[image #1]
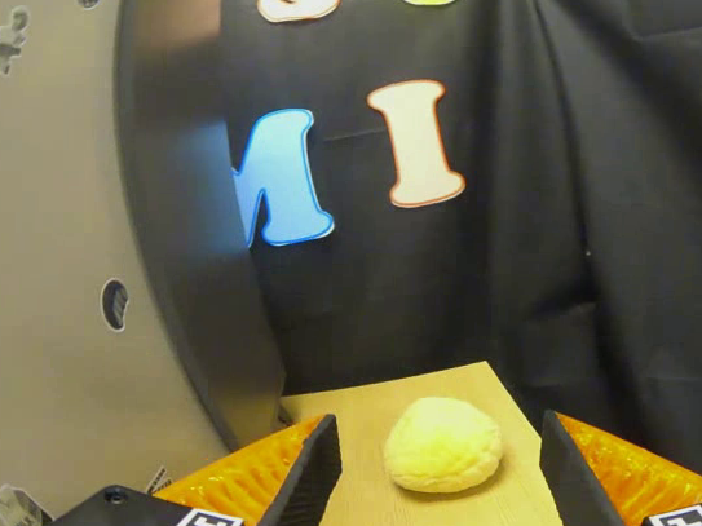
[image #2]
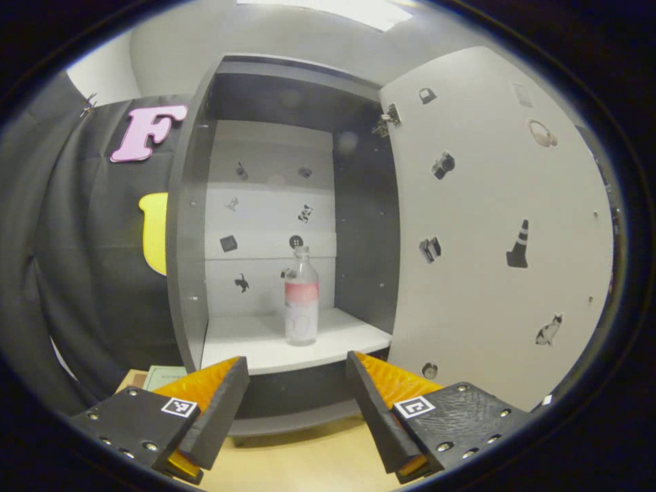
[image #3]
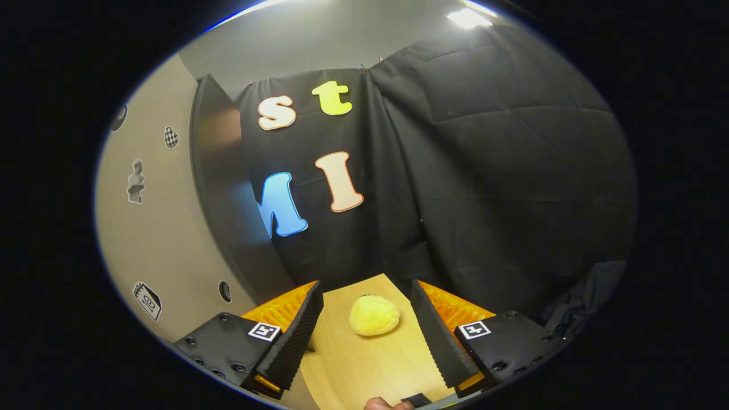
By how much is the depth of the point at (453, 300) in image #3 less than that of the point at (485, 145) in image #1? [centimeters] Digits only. 76.8
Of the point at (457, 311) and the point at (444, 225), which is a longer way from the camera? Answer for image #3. point at (444, 225)
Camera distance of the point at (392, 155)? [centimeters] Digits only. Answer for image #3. 88.4
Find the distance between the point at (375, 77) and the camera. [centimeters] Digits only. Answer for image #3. 83.4
